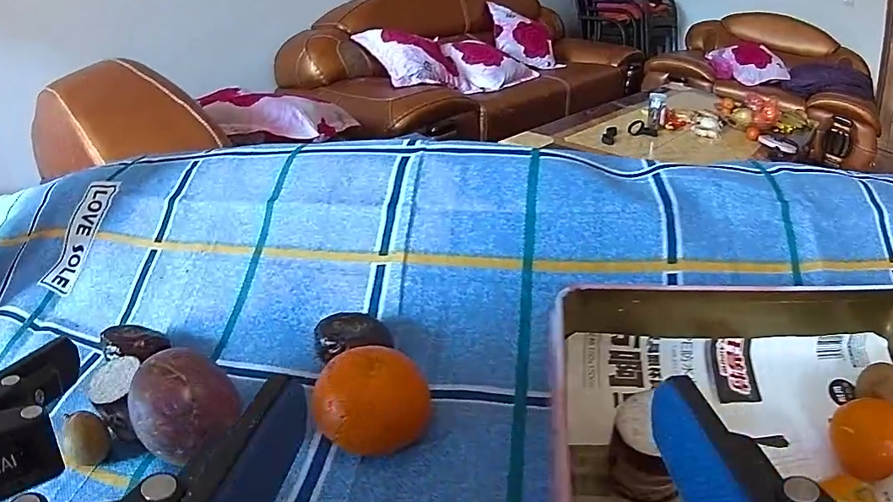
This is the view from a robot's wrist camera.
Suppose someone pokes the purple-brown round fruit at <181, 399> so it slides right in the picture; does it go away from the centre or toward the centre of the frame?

toward the centre

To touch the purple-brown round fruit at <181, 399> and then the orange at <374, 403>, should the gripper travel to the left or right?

right

